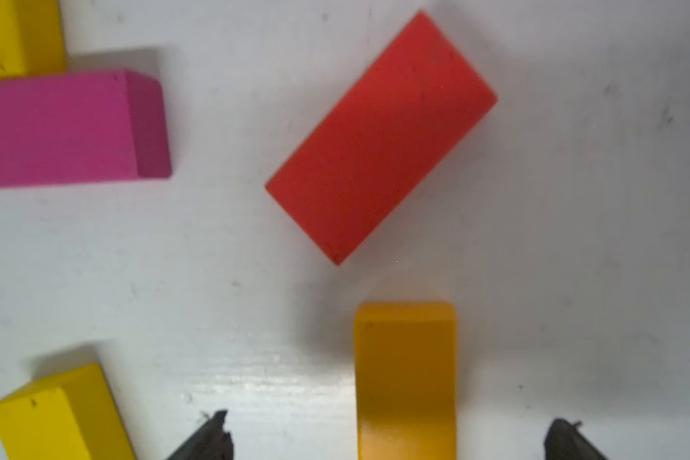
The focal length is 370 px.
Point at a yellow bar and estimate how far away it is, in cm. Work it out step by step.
Location: (402, 334)
Endpoints: (358, 431), (455, 431)
Span in pixels = 455 − 358 = 97 px
Real span ≈ 2.8 cm
Distance = focal length × real span / span in pixels = 370 × 2.8 / 97 = 10.7 cm
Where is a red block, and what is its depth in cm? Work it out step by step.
Location: (421, 97)
Endpoints: (297, 222), (460, 54)
Span in pixels = √((460 − 297)² + (222 − 54)²) = 234 px
Real span ≈ 5.8 cm
Distance = focal length × real span / span in pixels = 370 × 5.8 / 234 = 9.2 cm
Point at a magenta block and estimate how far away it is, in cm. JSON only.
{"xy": [72, 127], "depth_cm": 10.5}
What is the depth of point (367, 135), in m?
0.097
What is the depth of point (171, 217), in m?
0.119
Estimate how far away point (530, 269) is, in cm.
11.3
